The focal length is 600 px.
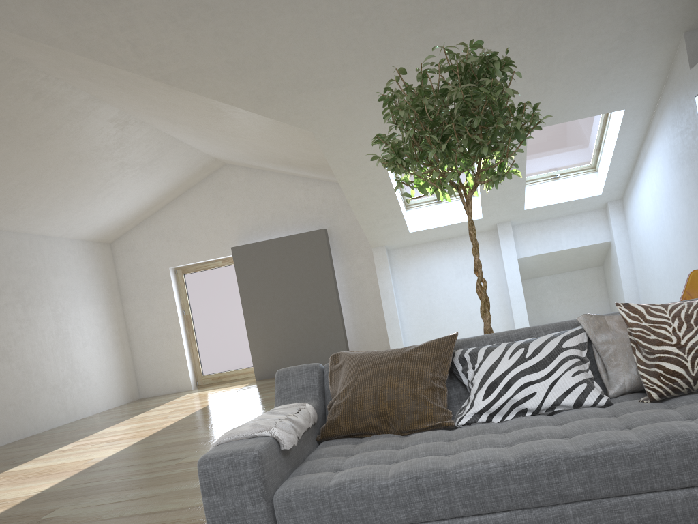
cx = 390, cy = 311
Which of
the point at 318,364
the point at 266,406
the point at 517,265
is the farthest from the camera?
the point at 517,265

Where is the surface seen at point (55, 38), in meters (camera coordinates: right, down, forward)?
(-2.68, -2.18, 4.83)

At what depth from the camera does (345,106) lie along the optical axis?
5996 mm

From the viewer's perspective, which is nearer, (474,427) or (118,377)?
(474,427)

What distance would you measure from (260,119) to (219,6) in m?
1.51

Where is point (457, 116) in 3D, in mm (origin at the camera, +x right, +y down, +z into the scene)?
(289, -846, 2613)

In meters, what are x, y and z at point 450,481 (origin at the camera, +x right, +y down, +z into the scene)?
(0.17, 0.47, 1.68)

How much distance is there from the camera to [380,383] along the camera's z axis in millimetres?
2277

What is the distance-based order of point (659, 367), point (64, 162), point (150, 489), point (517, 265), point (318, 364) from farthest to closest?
point (517, 265)
point (64, 162)
point (150, 489)
point (318, 364)
point (659, 367)

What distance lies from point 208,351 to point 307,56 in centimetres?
658

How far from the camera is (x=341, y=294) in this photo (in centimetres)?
1009

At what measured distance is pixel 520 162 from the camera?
7.31 metres

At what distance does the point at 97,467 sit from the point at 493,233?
6.09 m

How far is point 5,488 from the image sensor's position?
473cm

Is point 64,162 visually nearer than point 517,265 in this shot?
Yes

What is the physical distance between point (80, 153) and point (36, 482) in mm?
4433

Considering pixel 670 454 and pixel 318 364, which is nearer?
pixel 670 454

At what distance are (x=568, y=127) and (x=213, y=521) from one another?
271 inches

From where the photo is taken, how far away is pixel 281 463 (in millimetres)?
1915

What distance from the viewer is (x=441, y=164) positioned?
8.59 feet

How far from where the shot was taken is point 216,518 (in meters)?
1.77

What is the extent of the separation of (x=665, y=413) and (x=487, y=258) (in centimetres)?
721

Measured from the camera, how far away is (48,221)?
8.62 metres
